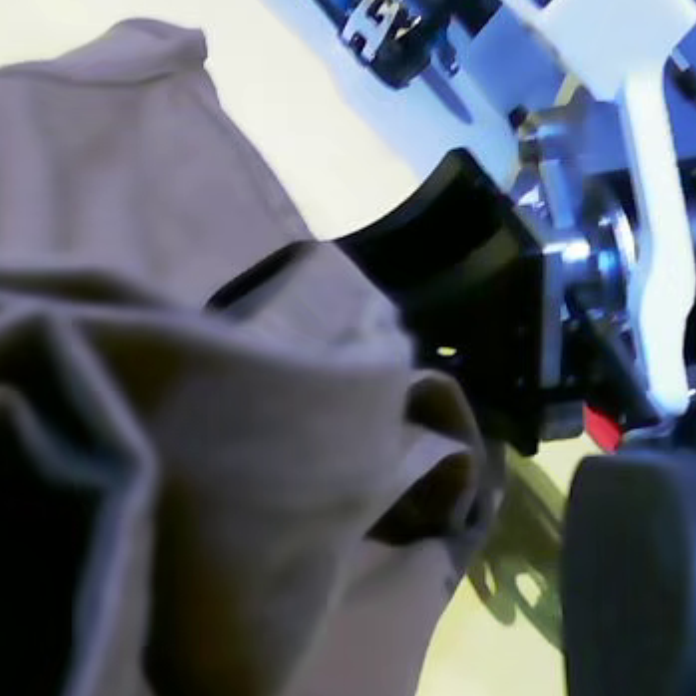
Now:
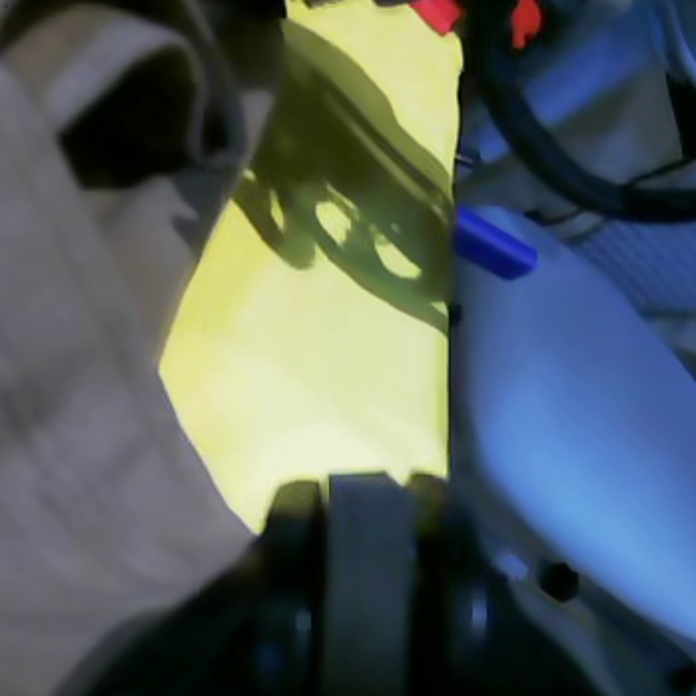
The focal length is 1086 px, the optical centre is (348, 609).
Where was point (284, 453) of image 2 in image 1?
out of view
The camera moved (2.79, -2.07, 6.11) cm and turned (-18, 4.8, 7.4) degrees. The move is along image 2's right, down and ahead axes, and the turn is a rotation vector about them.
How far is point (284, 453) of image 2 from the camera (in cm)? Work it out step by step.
In image 1: out of view, so can't triangulate
Depth ≈ 23.7 cm
